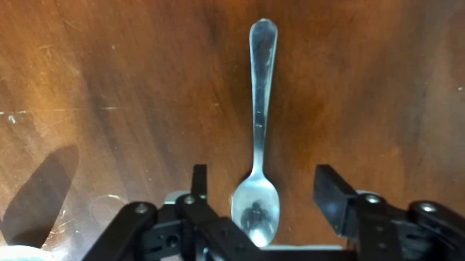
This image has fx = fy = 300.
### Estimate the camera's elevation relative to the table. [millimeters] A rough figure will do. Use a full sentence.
The camera is 165 millimetres above the table.

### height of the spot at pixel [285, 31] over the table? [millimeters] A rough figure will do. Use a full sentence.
Measured up from the table, the spot at pixel [285, 31] is at 0 millimetres.

